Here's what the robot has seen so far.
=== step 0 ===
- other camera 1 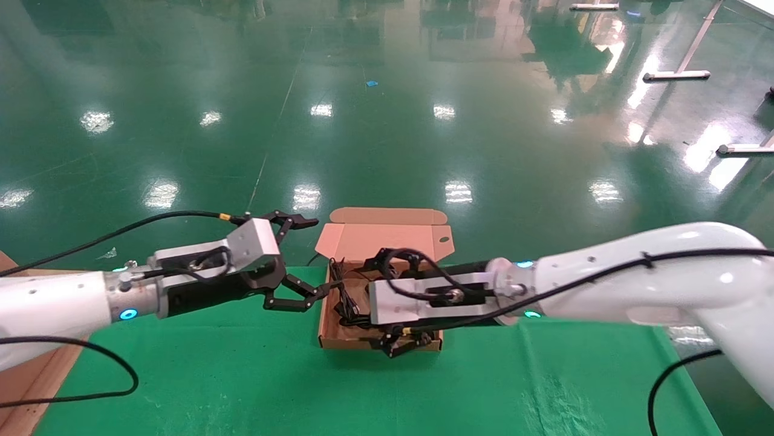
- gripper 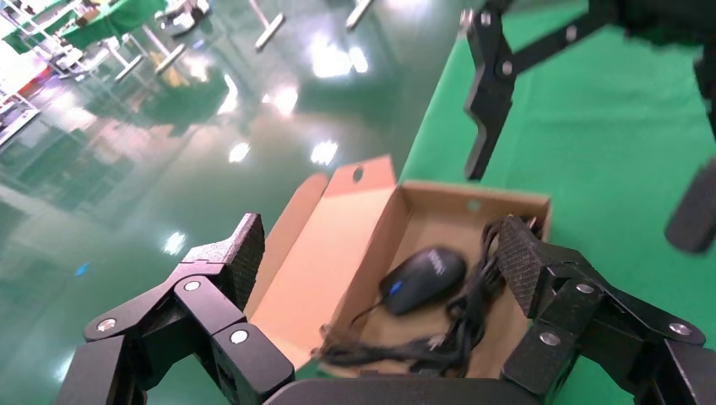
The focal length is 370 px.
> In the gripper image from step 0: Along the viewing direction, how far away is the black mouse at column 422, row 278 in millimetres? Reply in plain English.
410 millimetres.
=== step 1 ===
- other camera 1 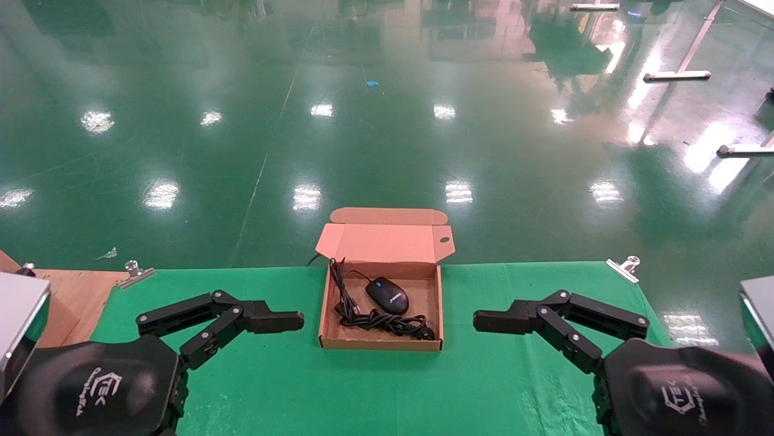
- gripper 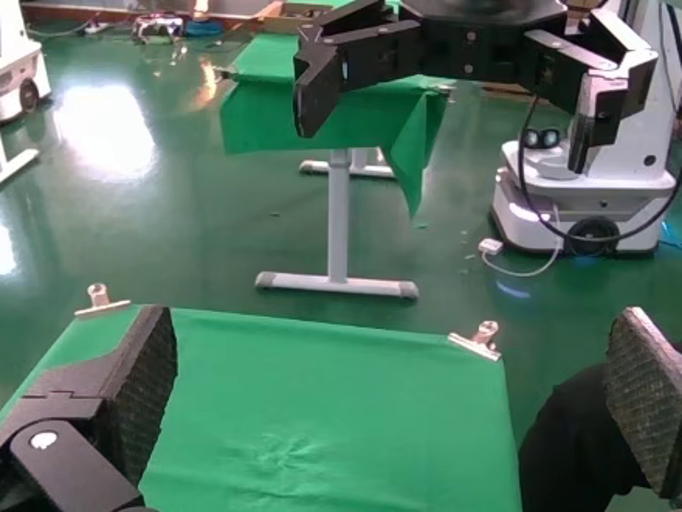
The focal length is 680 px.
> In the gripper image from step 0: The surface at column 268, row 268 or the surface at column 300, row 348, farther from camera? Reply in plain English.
The surface at column 268, row 268.
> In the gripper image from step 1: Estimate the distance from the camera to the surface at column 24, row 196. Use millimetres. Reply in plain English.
I'd say 3163 millimetres.
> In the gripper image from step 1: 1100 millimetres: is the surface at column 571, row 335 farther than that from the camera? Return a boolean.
true
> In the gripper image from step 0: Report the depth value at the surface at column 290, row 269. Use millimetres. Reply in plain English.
The camera is 521 millimetres from the surface at column 290, row 269.
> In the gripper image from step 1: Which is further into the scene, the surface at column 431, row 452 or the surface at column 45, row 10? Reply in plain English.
The farther one is the surface at column 45, row 10.
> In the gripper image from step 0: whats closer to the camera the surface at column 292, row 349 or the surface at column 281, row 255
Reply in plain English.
The surface at column 292, row 349 is in front.
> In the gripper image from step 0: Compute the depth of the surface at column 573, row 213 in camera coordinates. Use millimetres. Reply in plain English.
Close to 420 millimetres.
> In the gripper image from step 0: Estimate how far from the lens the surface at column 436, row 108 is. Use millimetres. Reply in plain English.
It's about 627 millimetres away.
